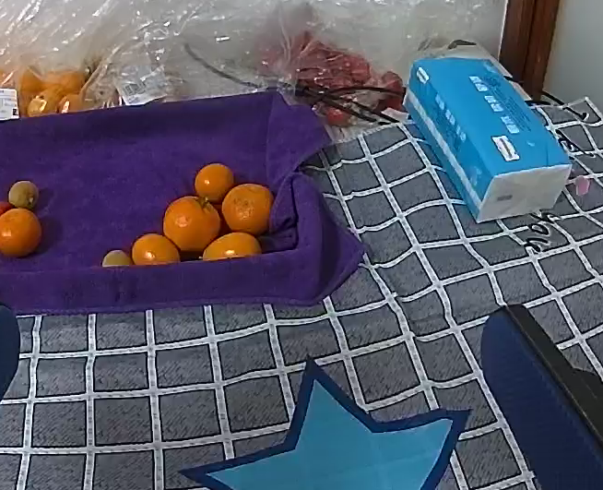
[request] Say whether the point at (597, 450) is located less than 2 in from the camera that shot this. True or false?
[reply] False
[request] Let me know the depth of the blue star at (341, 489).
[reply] 12.2 in
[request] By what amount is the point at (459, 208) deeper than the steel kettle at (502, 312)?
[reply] I can't answer that: there isn't a steel kettle in the photo.
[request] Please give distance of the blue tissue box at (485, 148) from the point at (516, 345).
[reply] 13.9 in
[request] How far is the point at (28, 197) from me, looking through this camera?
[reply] 17.8 in
